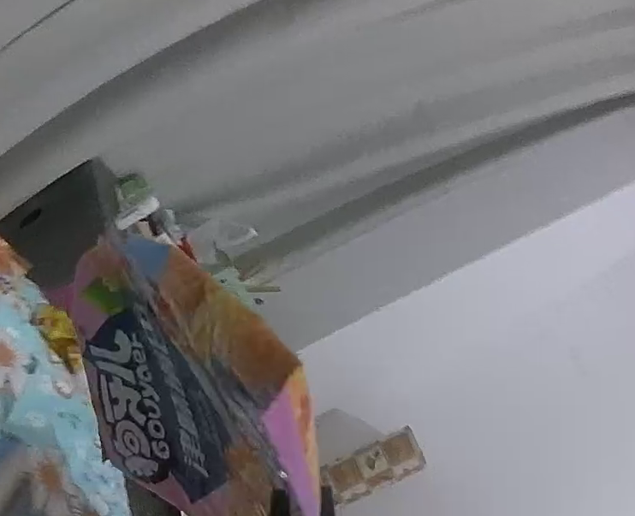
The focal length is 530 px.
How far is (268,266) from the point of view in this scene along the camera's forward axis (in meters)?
1.77

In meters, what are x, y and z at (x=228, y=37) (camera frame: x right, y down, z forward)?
(-0.177, -0.477, 1.046)

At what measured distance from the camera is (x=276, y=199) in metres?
1.66

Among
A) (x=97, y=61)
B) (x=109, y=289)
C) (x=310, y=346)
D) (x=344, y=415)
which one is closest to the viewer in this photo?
(x=109, y=289)

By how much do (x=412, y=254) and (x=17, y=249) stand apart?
3.858 ft

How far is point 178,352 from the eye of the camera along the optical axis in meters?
0.12

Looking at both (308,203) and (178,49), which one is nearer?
(178,49)

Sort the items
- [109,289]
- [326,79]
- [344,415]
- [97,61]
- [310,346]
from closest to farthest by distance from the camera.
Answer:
[109,289] < [97,61] < [326,79] < [310,346] < [344,415]

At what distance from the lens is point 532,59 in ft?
4.98

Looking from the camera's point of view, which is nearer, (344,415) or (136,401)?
(136,401)

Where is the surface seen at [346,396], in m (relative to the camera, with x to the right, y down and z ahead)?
(0.116, 0.547, 2.048)

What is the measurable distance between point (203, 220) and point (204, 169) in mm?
188

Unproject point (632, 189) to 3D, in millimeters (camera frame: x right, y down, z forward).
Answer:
(1175, -325, 1751)

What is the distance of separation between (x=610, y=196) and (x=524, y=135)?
0.39 m

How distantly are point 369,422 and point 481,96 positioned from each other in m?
1.31

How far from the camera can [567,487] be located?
175.1 cm

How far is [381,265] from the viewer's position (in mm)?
1716

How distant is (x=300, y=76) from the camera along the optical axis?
4.257 feet

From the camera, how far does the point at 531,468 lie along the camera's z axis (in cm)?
182.2

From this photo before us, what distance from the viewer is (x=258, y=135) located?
55.77 inches

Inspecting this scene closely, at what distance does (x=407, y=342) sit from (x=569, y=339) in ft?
2.47

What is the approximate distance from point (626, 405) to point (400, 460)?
3.285 feet

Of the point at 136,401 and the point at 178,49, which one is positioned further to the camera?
the point at 178,49
